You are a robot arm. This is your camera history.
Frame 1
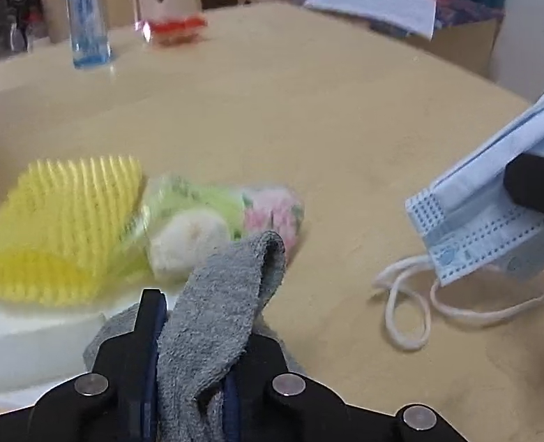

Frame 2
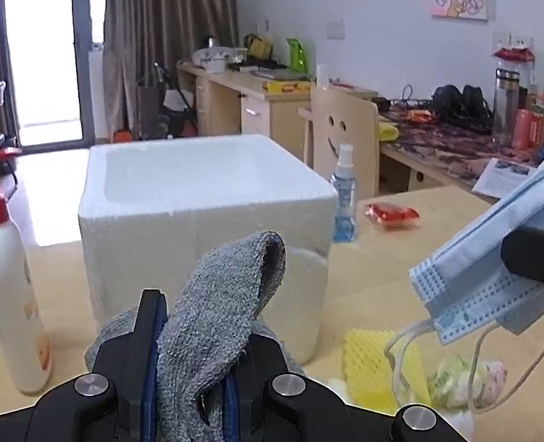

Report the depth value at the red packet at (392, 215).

Approximately 61.4 cm.

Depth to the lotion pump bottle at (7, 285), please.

Maybe 25.9 cm.

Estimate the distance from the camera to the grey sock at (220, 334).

8.8 cm, roughly.

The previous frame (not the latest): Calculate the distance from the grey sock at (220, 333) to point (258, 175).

That's roughly 17.3 cm.

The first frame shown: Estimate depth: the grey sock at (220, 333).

About 9.1 cm from the camera.

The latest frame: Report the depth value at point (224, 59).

I'd say 272.7 cm.

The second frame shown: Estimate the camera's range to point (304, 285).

The camera is 32.5 cm from point (304, 285).

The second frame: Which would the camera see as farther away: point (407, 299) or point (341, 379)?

Probably point (407, 299).

